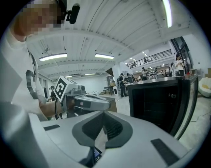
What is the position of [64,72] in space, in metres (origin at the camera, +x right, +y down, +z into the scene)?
(-3.376, -1.111, 3.516)

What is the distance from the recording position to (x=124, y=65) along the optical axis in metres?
4.38

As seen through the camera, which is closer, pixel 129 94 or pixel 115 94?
pixel 129 94

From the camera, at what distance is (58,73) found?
3.29 m

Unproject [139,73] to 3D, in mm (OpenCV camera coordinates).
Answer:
(3423, -1154, 4263)

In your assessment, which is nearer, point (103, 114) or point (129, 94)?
point (103, 114)

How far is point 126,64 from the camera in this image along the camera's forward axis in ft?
14.84

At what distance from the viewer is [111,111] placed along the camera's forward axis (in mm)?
1033

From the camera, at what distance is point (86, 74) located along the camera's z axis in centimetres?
463.2

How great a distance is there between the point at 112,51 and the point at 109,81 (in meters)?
2.95

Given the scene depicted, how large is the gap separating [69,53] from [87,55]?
3.320 feet

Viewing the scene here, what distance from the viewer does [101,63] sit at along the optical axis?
356.7cm

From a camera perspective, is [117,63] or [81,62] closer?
[81,62]

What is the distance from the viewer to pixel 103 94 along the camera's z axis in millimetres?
4867

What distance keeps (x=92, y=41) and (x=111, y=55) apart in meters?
1.30

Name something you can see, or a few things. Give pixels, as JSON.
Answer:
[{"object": "dark open fridge", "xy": [158, 101]}]

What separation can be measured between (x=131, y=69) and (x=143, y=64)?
1.33 metres

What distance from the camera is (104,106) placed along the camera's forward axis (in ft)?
0.46
